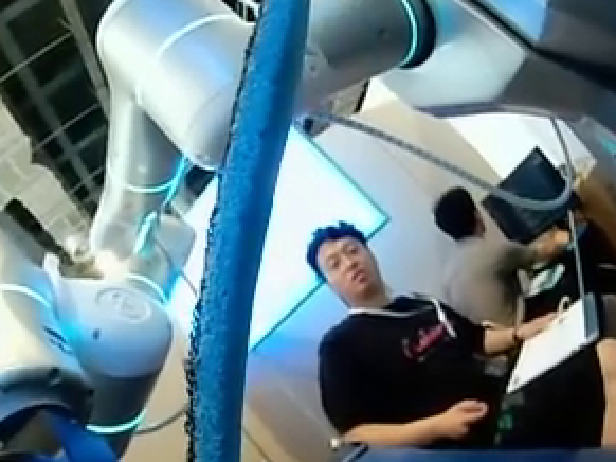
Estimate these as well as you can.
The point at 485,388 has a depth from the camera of 1066 mm.
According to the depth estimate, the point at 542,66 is 391 mm from the camera.
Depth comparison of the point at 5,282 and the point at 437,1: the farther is the point at 437,1.
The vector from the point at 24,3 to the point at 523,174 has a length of 4571 mm.
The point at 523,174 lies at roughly 2153 mm from the camera.
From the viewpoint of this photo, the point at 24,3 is 3505 mm away.
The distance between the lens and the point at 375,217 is 1704 mm.
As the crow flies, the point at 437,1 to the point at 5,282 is 477 mm.
